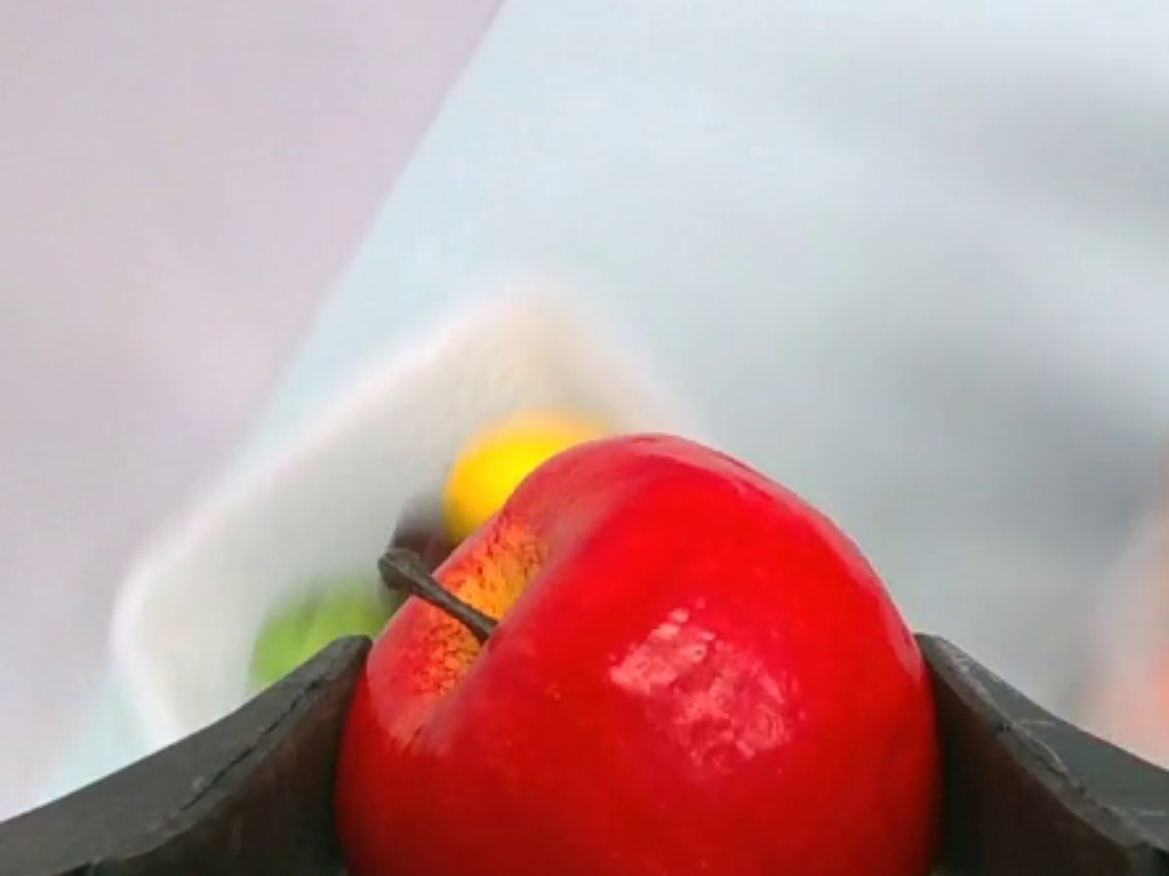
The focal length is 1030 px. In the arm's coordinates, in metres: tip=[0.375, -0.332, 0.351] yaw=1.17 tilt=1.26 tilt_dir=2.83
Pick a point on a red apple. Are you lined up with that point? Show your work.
Red apple: at (651, 811)
Spot straight below the gripper: (646, 665)
Offset right in the picture ≈ 0.012 m
Offset up in the picture ≈ -0.025 m
Picture right, in the arm's axes = (cos(yaw), sin(yaw)) = (cos(1.17), sin(1.17)) = (0.390, 0.921)
Picture up, in the arm's axes = (-sin(yaw), cos(yaw)) = (-0.921, 0.390)
Move = offset right × picture right + offset up × picture up = 0.012 × (0.390, 0.921) + (-0.025) × (-0.921, 0.390) = (0.028, 0.001) m
Goal = tip + move = (0.375, -0.332) + (0.028, 0.001) = (0.403, -0.331) m
Distance to move = √(0.028² + 0.001²) = 0.028 m
Lined up (within 0.02 m)? 0.028 ≥ 0.02, so no
